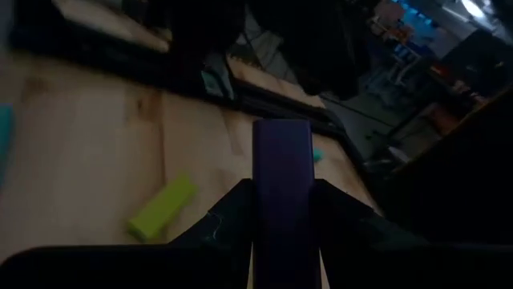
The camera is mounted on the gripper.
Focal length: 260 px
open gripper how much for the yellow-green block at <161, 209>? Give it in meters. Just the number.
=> 0.026
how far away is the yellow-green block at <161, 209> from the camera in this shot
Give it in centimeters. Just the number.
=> 24.0
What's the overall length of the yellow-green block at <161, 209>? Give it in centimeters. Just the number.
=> 7.7
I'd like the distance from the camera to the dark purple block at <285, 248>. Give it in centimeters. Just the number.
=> 9.2
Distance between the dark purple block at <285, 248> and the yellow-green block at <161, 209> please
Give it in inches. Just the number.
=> 7.1
